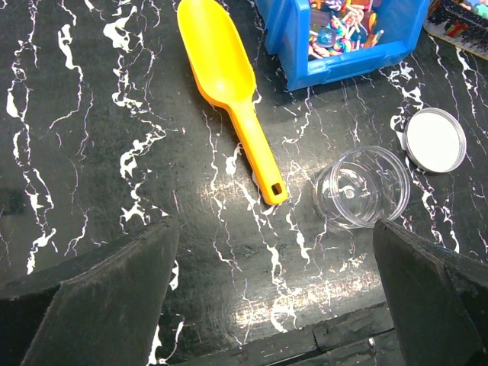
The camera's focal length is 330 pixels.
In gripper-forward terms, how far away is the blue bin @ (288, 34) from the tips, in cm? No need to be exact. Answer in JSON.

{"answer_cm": 26}

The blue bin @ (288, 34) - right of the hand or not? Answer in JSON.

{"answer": true}

